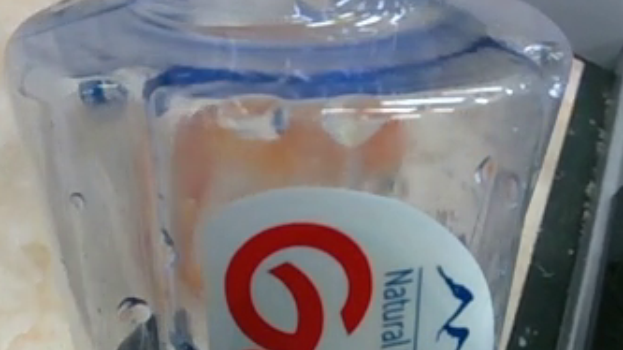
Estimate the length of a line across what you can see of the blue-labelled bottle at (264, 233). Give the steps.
Real span ≈ 4.1 cm
Edge pixels: (57, 233), (519, 233)
Span in pixels = 519 − 57 = 462 px
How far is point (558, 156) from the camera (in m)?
0.64
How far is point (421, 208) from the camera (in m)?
0.06
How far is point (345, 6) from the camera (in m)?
0.07
